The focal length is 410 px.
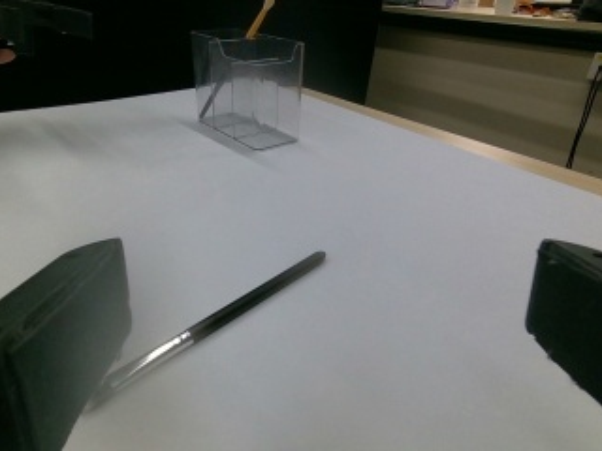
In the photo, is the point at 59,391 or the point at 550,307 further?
the point at 550,307

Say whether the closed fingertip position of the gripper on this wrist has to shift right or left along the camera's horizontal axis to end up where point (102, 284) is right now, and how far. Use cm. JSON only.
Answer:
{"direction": "left", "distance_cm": 4.1}

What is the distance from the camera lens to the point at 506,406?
0.583 ft

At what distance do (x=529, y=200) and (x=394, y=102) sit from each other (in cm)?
149.3

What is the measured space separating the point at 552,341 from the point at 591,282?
0.02 m

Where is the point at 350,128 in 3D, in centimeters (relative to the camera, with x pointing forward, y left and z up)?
(48.9, -5.9, 11.5)

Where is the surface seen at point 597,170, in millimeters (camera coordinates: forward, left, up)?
(1319, -941, 177)

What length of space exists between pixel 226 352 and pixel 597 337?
0.16m

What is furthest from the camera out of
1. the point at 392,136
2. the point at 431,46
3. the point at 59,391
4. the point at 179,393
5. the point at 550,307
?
the point at 431,46

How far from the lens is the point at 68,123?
47.6 centimetres

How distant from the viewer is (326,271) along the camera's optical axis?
0.26 m

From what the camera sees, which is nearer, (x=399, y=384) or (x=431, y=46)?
(x=399, y=384)

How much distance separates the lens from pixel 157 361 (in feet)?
0.63

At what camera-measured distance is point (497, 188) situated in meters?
0.37

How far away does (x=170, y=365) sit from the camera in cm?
18.9

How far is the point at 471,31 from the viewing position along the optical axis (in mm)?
1428

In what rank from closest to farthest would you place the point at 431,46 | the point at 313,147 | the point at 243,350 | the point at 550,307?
the point at 550,307 < the point at 243,350 < the point at 313,147 < the point at 431,46

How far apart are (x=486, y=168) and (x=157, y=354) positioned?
347 millimetres

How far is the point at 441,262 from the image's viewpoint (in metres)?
0.27

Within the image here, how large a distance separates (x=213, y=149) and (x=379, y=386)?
30.5 centimetres

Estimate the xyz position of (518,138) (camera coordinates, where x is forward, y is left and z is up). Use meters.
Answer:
(1.445, -0.758, 0.306)

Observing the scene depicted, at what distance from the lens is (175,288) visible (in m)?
0.23

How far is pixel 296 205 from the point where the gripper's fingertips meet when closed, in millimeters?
214

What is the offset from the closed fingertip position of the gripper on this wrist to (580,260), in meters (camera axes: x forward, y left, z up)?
(-0.036, -0.046, 0.000)

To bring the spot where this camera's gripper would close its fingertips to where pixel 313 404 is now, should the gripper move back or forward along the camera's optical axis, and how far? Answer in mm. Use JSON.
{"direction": "forward", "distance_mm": 62}

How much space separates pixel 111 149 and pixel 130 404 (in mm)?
310
